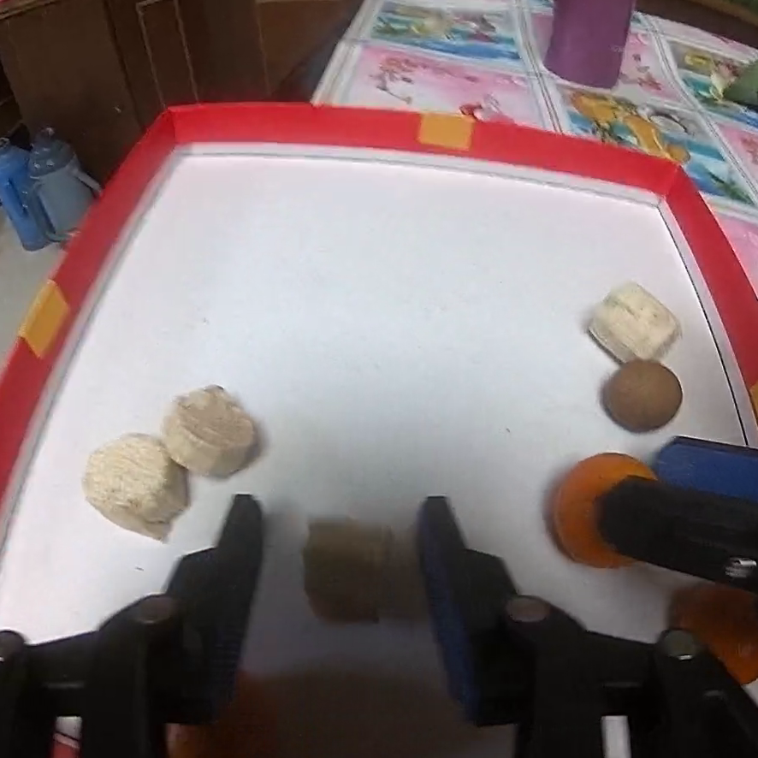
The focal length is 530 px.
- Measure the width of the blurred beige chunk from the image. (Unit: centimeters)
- Looks like 1.9 centimetres.
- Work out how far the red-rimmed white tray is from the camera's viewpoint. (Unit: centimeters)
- I'd say 22.8 centimetres.
